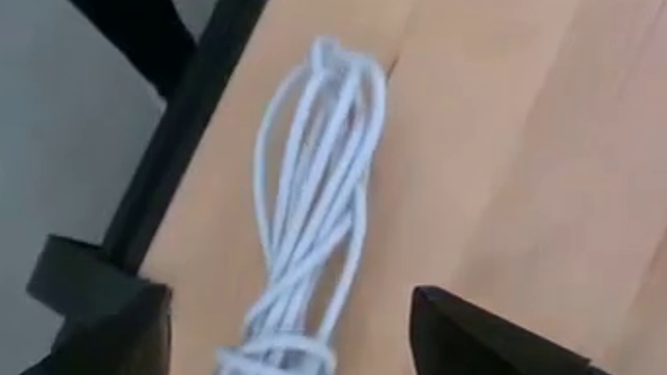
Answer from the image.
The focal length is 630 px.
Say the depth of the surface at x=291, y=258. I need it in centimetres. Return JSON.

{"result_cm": 19.2}

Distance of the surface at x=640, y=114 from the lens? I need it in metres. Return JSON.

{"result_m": 0.205}

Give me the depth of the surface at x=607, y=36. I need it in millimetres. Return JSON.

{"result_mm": 211}

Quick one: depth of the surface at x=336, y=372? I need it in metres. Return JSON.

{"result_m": 0.207}

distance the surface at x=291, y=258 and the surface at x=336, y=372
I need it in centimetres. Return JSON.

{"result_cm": 4.3}

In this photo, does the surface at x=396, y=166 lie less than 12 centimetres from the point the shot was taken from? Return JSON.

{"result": false}

